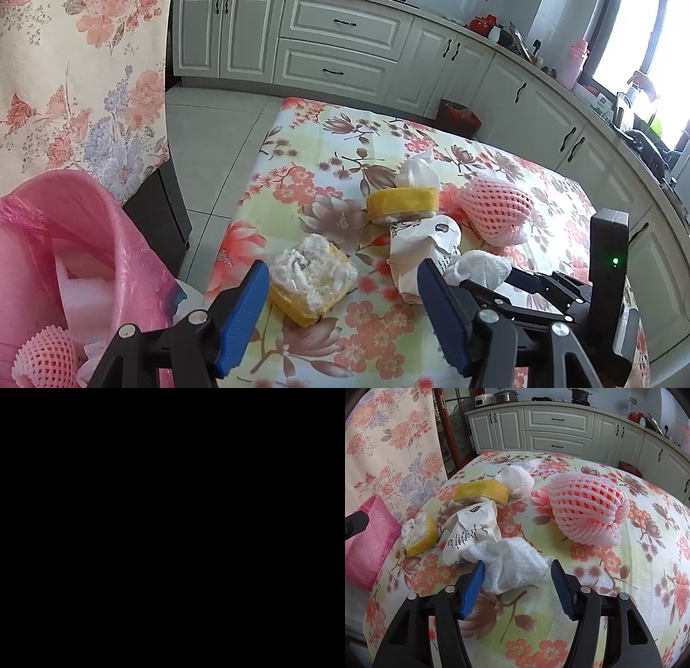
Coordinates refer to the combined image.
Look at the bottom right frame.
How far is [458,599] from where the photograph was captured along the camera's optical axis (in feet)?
0.225

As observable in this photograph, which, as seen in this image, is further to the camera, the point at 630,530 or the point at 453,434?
the point at 453,434

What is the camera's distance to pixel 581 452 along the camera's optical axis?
3.960ft

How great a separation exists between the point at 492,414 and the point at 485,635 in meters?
1.810

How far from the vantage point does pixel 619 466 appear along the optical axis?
103.5cm

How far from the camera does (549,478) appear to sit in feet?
0.793

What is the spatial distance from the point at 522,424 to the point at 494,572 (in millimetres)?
1603

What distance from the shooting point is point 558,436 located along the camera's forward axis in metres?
1.170

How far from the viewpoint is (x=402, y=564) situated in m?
0.157

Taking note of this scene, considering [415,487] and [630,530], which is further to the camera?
[415,487]

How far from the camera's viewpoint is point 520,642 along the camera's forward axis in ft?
0.307

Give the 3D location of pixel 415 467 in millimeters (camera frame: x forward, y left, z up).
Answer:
(404, 417, 251)

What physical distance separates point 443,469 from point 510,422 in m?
1.164

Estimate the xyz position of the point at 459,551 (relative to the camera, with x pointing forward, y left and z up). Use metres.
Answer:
(0.121, 0.055, -0.022)

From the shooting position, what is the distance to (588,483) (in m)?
0.116

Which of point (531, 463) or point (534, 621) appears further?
point (531, 463)

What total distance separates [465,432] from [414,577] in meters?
2.189
